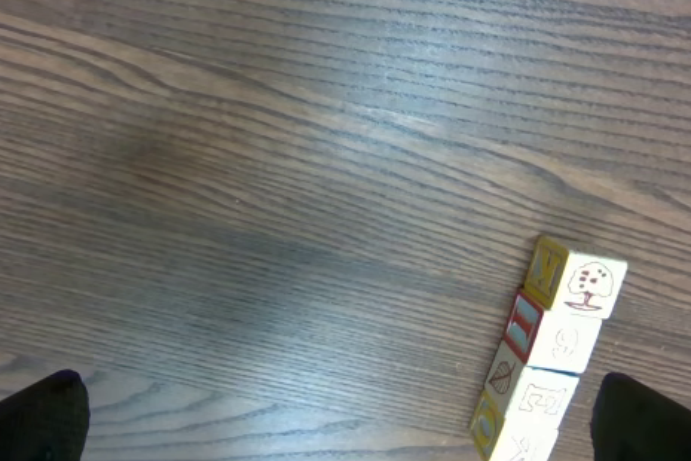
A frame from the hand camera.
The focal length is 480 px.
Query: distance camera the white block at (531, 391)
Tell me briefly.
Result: Roughly 23.6 centimeters from the viewpoint.
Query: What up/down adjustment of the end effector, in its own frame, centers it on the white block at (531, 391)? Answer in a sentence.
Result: Move the gripper 10.4 centimeters down.
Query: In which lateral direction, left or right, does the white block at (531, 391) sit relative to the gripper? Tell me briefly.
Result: Confirmed: right.
